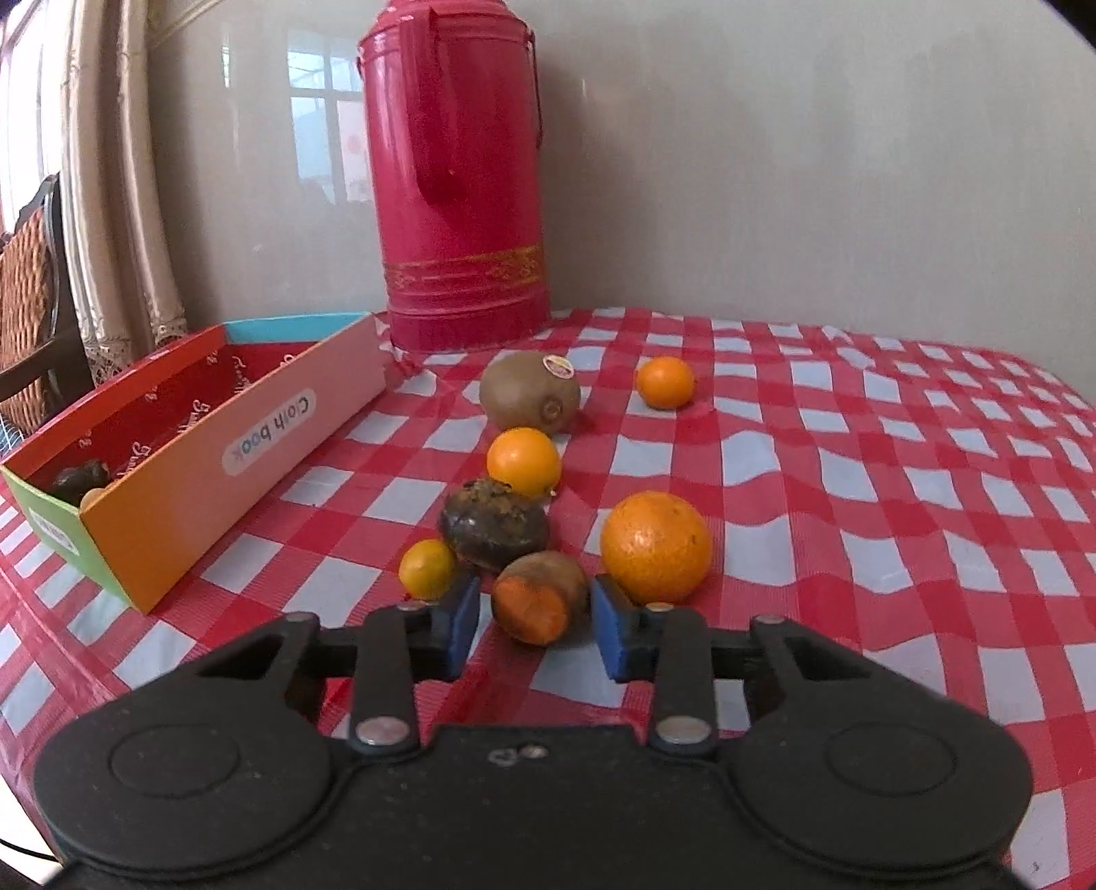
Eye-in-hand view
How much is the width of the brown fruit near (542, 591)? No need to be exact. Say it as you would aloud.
Three centimetres

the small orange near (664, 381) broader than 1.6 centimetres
Yes

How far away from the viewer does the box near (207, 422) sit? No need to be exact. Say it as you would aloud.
Twenty-one centimetres

